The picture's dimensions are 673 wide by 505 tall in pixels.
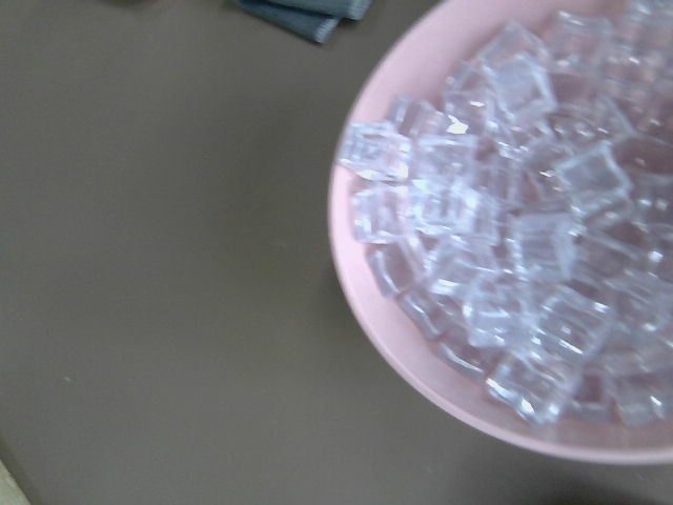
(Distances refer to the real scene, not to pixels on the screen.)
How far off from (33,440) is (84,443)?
56 mm

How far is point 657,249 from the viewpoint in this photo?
0.203 metres

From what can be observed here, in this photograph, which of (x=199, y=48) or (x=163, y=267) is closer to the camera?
(x=163, y=267)

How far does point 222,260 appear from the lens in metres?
0.348

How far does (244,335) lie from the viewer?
329mm

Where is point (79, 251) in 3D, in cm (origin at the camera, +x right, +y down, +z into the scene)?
(-21.6, 0.1, 40.6)

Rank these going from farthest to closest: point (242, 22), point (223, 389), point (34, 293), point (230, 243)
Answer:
1. point (34, 293)
2. point (242, 22)
3. point (230, 243)
4. point (223, 389)

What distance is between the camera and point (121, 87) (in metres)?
0.427

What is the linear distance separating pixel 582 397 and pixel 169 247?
0.962 feet

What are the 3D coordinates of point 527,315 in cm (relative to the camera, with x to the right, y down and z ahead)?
(7.9, 2.7, 20.2)

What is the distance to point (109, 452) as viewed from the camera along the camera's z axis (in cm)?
35.2

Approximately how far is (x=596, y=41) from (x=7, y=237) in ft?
1.590

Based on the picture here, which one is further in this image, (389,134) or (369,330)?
(389,134)

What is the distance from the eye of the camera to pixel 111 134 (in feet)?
1.374

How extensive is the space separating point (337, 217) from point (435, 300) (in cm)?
5.8

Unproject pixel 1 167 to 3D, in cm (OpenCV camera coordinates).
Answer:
(-32.7, -8.1, 47.1)

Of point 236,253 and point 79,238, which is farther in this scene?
point 79,238

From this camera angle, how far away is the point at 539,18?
0.736ft

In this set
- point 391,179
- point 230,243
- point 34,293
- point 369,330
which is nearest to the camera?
point 369,330

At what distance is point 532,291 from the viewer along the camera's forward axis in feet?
0.677

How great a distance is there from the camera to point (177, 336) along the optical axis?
35.0 centimetres

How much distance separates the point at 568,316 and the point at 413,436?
119 mm

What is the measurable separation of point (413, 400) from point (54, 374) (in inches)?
11.56
